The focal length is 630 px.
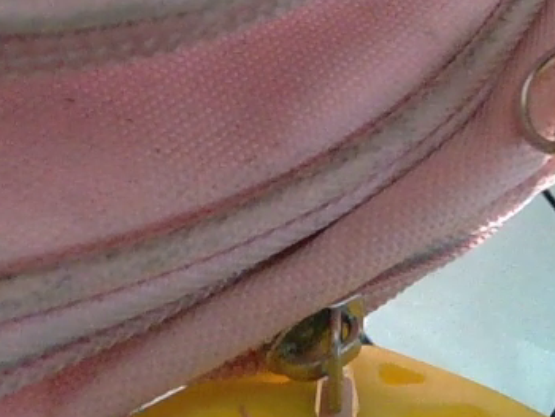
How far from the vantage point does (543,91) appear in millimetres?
72

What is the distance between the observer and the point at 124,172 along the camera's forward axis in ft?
0.22

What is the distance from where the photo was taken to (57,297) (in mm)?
63

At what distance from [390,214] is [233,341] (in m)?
0.02

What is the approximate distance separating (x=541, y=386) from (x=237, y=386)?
195 millimetres

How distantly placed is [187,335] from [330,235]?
0.02 metres

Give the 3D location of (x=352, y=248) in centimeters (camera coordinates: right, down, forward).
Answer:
(0.9, 0.5, 7.5)

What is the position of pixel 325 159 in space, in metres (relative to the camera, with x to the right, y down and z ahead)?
(0.006, -0.006, 0.071)

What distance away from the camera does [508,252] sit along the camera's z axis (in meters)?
0.24

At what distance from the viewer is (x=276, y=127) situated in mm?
69

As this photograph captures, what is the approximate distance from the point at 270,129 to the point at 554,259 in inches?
8.41

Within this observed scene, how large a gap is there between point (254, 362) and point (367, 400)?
0.048ft

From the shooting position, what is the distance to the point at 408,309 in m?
0.22

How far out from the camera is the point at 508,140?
0.07 m

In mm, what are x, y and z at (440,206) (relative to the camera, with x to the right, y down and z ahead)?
(20, 0, 76)

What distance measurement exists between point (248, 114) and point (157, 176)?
12 millimetres

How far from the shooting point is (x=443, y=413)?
2.87 inches

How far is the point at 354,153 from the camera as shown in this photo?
7.2 cm
